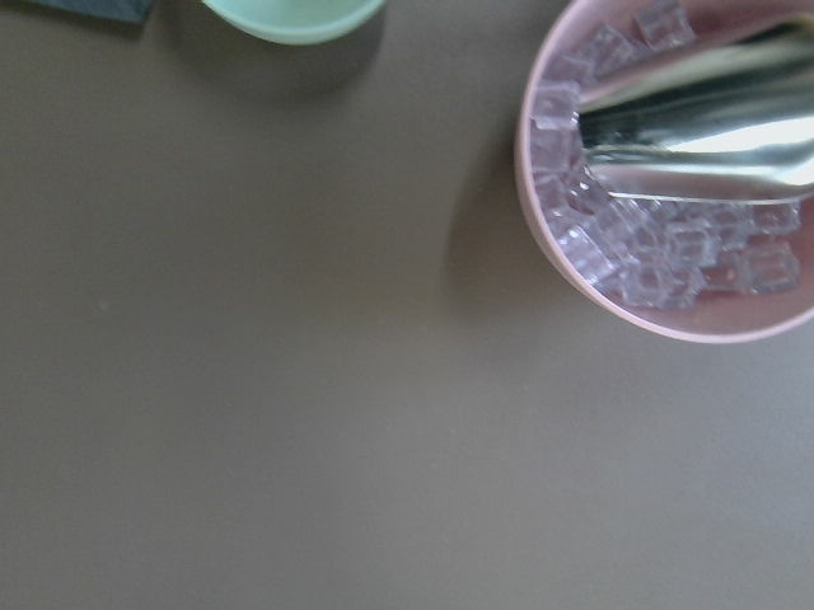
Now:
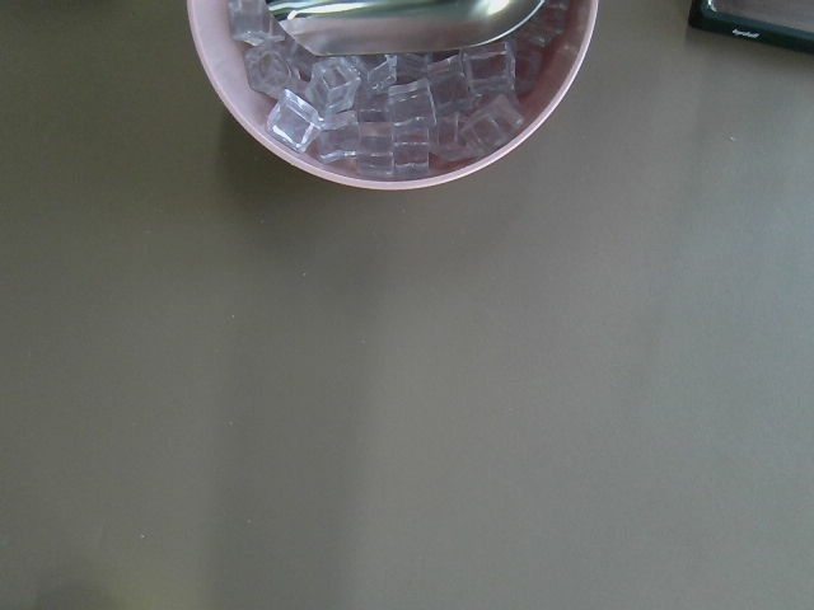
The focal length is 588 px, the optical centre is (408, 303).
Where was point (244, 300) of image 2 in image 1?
[500, 436]
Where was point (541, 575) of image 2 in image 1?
out of view
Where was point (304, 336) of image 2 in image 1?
[559, 472]
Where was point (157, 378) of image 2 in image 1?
[408, 517]
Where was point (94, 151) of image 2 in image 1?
[347, 280]
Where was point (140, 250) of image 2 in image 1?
[394, 385]
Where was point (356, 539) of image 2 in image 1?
out of view
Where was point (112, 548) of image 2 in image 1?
out of view
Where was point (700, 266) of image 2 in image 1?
out of view
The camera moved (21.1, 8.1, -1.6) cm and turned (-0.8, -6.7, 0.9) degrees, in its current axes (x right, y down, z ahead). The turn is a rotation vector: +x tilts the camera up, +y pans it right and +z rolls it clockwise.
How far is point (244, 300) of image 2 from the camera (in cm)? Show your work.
In image 1: (500, 436)
Lens distortion: small
Corrected for the turn = (500, 436) rotated by (0.8, 6.7, -0.9) degrees = (574, 429)
Shift in x = 574 - 244 = 330 px
Pixels from centre = 574 - 408 = 166 px
Depth = (focal length * move right - pixels from centre * move ahead) / shift = (588 * 21.1 - 166 * (-1.6)) / 330 = (12406.8 - (-265.6)) / 330 = 12672.4 / 330 = 38.4 cm
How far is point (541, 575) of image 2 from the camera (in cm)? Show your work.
In image 1: out of view, so can't triangulate
Estimated depth: about 38.1 cm
